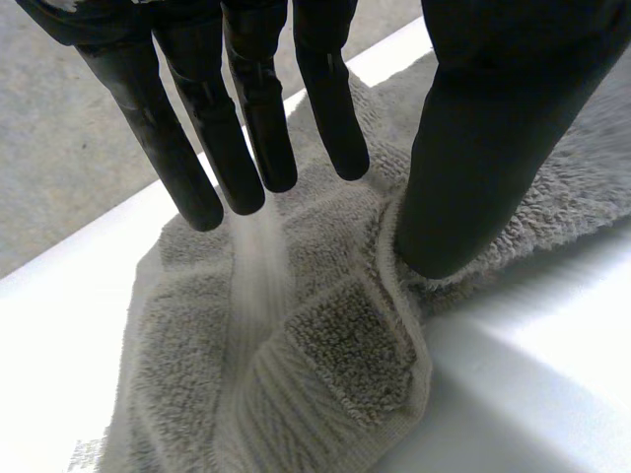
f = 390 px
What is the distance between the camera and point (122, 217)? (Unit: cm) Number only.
55.5
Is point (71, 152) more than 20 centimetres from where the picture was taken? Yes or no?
yes
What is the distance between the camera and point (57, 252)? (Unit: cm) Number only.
55.2
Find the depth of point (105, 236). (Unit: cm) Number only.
52.1
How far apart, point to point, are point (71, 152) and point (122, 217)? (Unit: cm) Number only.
13.8
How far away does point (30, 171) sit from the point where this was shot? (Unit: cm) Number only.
56.2
